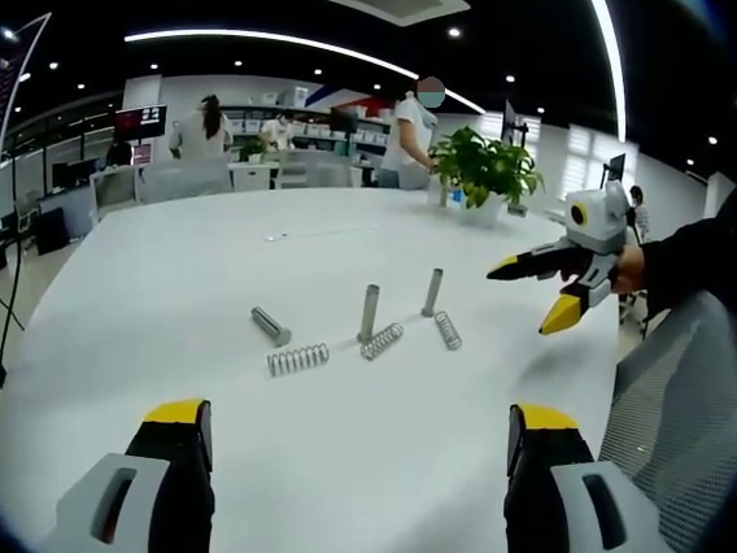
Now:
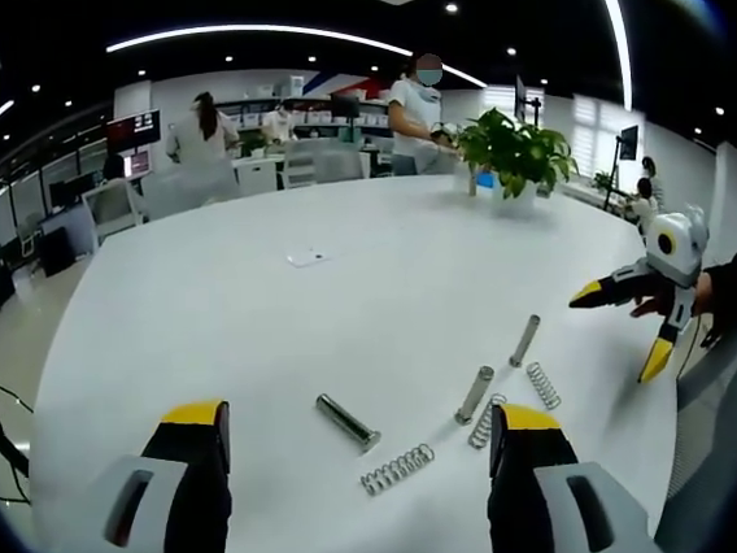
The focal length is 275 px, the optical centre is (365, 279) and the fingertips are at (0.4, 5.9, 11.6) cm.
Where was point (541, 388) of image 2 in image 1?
[445, 331]
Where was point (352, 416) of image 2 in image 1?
[273, 319]
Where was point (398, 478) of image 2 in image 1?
[297, 367]
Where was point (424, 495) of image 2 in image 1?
[317, 383]
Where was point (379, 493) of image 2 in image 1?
[280, 375]
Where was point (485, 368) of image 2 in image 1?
[374, 286]
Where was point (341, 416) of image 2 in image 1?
[264, 318]
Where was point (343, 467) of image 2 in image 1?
[258, 355]
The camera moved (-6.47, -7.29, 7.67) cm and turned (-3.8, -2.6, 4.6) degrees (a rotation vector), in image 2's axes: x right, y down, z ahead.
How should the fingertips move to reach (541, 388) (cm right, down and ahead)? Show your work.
Same point in image 1: (445, 331)
Lens distortion: too large to triangulate
Depth ~ 20.6 cm
Right of the camera ~ 16.6 cm
Down from the camera ~ 10.3 cm
Offset = (right, down, depth) - fingertips = (16.6, 10.3, 20.6) - (0.4, 5.9, 11.6) = (16.2, 4.4, 9.0) cm
Would the fingertips close on that exact spot? no
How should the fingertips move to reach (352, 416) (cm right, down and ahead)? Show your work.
Same point in image 1: (273, 319)
Lens distortion: too large to triangulate
Depth ~ 18.7 cm
Right of the camera ~ -1.0 cm
Down from the camera ~ 10.1 cm
Offset = (right, down, depth) - fingertips = (-1.0, 10.1, 18.7) - (0.4, 5.9, 11.6) = (-1.4, 4.2, 7.1) cm
Would the fingertips close on that exact spot? no
